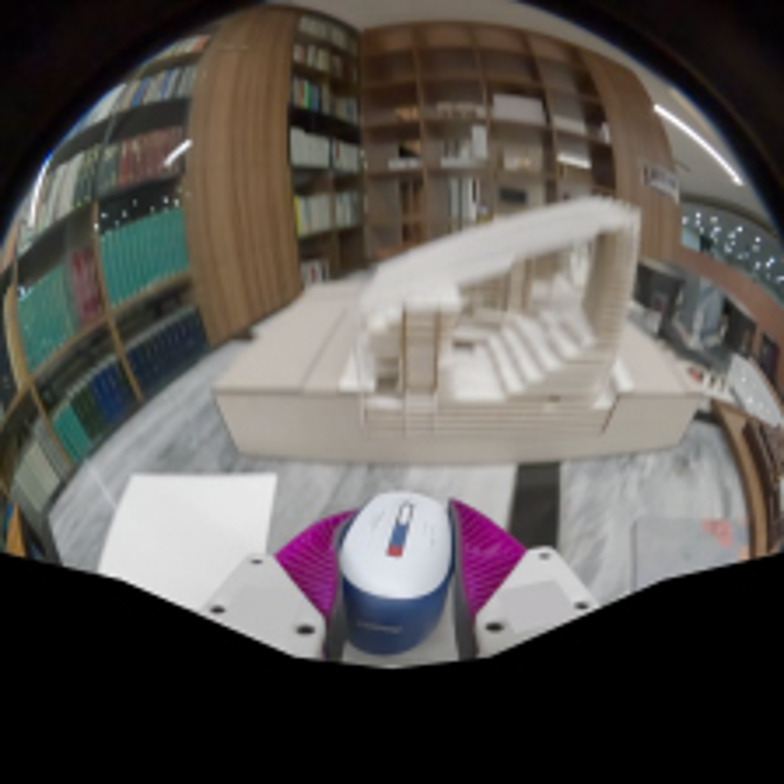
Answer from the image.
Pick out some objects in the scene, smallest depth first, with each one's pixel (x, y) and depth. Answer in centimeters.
1. white architectural model: [509, 337], 28.2 cm
2. teal book: [166, 267], 94.4 cm
3. wooden bookshelf: [334, 243], 215.9 cm

